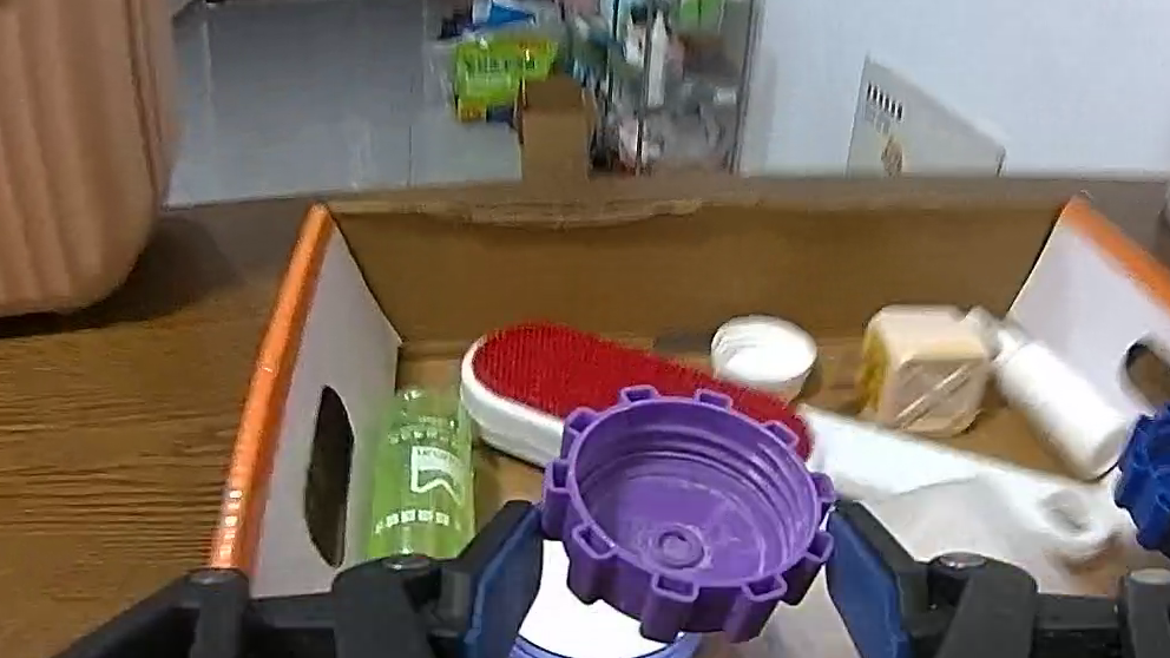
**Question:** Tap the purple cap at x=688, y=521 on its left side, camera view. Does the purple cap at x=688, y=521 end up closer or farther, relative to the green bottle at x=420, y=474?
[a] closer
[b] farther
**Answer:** [b]

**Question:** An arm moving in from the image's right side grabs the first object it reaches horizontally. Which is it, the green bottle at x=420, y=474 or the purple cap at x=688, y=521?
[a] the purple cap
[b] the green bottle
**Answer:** [a]

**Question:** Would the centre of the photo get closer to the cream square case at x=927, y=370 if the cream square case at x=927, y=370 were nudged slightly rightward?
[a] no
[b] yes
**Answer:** [a]

